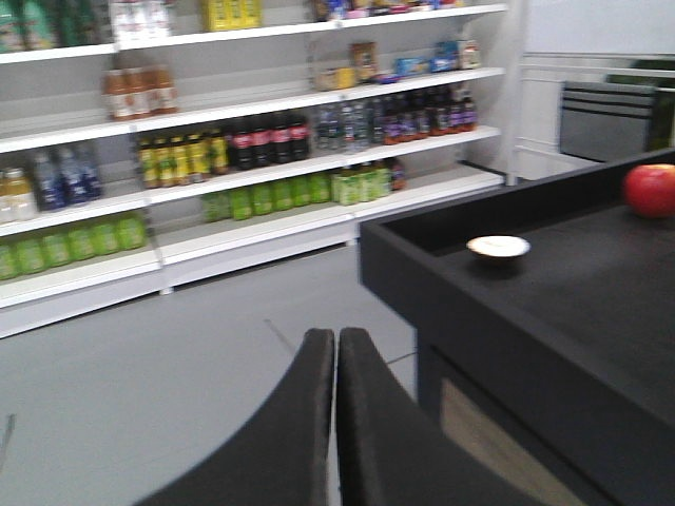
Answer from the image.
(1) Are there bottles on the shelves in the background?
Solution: Yes, there are bottles on the shelves.
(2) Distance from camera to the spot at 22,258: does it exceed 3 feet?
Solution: yes
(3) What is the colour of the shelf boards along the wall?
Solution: The shelf boards are white.
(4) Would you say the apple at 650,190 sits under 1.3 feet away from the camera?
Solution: no
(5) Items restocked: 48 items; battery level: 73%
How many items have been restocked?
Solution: 48 items
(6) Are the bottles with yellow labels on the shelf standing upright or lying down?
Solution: The bottles with yellow labels are standing upright.
